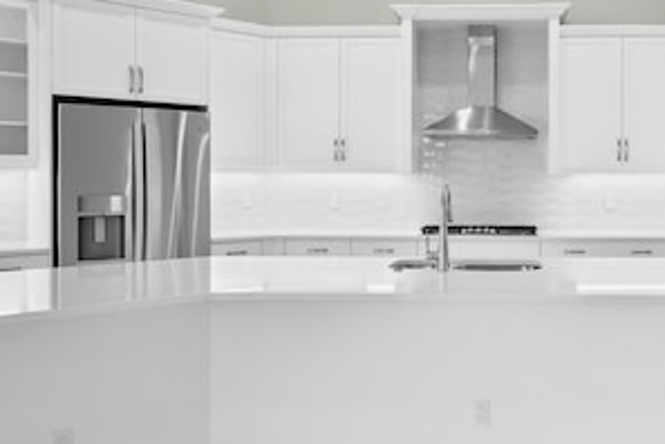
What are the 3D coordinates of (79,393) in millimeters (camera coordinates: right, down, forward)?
(-865, 597, 3092)

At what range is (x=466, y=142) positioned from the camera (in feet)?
21.0

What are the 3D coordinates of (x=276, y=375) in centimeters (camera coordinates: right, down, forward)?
(-20, 60, 333)

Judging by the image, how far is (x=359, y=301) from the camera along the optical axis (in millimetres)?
3175

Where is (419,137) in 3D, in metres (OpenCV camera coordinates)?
(0.71, -0.67, 6.41)

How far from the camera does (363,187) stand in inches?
258

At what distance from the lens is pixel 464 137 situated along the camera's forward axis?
619 centimetres

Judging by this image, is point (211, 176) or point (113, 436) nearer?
point (113, 436)

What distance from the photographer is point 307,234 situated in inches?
241

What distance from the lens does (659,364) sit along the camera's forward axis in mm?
3003

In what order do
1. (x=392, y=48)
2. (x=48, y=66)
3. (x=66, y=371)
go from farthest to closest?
1. (x=392, y=48)
2. (x=48, y=66)
3. (x=66, y=371)

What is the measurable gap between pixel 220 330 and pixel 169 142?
2448 millimetres

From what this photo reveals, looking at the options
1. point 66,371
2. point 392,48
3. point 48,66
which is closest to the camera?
point 66,371

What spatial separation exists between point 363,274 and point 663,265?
1.38 m

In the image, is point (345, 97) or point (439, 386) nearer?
point (439, 386)

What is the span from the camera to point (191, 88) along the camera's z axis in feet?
18.7

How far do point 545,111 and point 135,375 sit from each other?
408 cm

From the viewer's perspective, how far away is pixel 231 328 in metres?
3.35

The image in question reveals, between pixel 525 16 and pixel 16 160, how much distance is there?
11.5 ft

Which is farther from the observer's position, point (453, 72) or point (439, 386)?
point (453, 72)

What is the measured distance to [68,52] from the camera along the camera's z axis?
5.21 m

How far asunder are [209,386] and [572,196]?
12.3 feet

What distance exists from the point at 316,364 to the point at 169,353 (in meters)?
0.56
